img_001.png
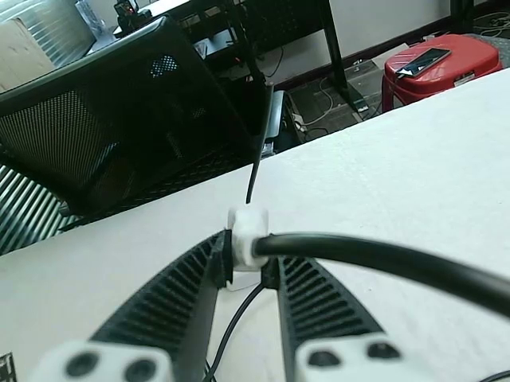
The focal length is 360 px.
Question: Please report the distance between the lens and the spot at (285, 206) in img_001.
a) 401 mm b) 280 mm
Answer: a

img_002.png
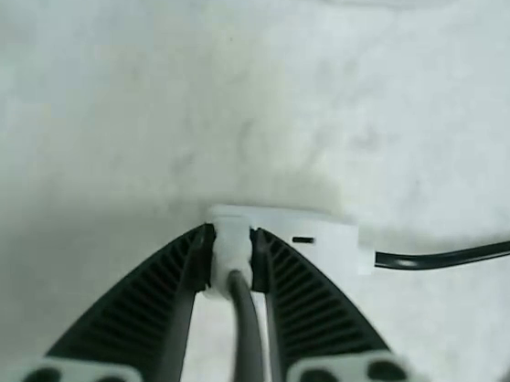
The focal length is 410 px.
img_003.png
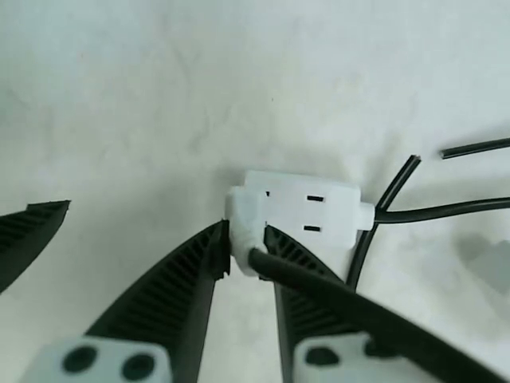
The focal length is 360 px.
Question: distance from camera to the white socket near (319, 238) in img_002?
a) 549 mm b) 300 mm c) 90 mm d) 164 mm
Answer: d

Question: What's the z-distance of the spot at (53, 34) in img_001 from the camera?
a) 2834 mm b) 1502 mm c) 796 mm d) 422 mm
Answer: b

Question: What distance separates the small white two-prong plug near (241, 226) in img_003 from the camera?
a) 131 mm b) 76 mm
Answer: a

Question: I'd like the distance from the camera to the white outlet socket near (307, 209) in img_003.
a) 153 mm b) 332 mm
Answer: a

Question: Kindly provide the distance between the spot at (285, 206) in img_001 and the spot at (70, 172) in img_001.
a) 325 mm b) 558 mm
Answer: b

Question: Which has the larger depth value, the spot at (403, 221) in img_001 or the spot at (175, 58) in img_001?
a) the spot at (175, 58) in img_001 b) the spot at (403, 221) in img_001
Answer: a

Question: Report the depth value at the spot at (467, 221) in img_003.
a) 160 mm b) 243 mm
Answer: a

